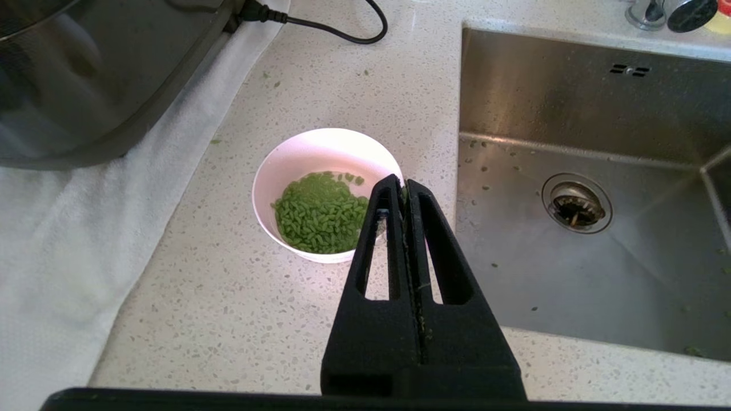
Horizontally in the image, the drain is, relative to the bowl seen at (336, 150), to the right.
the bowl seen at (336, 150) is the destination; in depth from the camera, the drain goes closer
